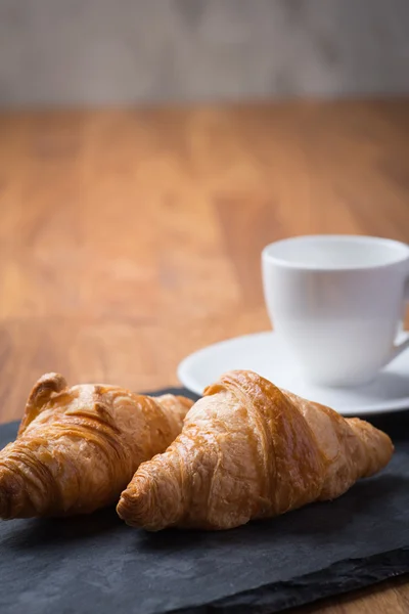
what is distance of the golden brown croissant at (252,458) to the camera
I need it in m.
Approx. 0.671 meters.
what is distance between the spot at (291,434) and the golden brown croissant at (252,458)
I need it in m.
Approx. 0.022 meters.
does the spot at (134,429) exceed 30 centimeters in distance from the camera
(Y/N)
Y.
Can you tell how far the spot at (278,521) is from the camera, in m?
Approx. 0.676 meters.
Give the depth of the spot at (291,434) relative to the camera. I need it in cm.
Approx. 67.9 centimeters.
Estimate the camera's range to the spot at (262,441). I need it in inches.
Approx. 26.5 inches.
